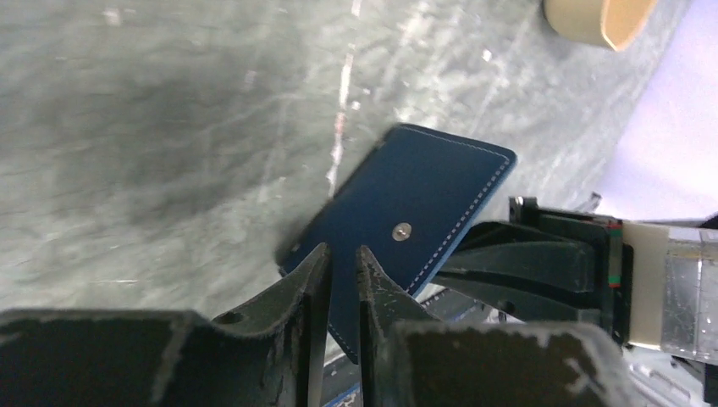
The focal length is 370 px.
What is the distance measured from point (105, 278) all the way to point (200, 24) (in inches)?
4.02

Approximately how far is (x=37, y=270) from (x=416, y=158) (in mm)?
157

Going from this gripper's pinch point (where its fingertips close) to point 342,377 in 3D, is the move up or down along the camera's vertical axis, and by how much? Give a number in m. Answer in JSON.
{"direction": "down", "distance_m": 0.130}

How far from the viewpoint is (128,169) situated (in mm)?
128

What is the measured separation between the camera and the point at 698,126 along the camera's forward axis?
0.56m

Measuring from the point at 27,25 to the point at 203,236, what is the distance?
0.09 metres

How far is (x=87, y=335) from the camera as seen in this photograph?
3.3 centimetres

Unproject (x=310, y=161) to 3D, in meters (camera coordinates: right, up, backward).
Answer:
(-0.024, 0.022, -0.182)

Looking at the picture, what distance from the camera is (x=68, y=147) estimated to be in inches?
4.49

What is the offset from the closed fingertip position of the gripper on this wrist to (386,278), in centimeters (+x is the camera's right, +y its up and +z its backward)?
(1.4, -0.3, 4.6)

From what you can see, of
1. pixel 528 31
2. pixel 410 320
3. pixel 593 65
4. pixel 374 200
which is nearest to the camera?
pixel 410 320

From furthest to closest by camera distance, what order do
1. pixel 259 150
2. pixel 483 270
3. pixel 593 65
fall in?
pixel 593 65, pixel 483 270, pixel 259 150

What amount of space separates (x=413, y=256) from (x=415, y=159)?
0.164 feet

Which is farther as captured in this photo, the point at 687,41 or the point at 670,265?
the point at 687,41

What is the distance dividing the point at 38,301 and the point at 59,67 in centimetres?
8.3

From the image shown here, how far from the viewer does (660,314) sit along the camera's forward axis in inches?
6.50

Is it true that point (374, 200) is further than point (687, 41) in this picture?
No

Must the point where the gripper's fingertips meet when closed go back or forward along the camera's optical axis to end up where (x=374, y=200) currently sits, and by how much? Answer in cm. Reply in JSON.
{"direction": "forward", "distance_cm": 3.4}

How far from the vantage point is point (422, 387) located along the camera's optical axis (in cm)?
3.0

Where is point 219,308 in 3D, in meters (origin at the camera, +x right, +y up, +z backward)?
(-0.071, -0.053, -0.187)

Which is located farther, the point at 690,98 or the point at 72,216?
the point at 690,98

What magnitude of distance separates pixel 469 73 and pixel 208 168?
0.17 meters

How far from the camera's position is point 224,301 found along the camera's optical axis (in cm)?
18.7

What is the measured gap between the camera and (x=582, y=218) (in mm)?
198

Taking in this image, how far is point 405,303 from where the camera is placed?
85 millimetres

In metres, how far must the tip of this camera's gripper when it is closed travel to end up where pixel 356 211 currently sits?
0.04

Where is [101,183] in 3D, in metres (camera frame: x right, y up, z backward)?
(-0.089, 0.008, -0.125)
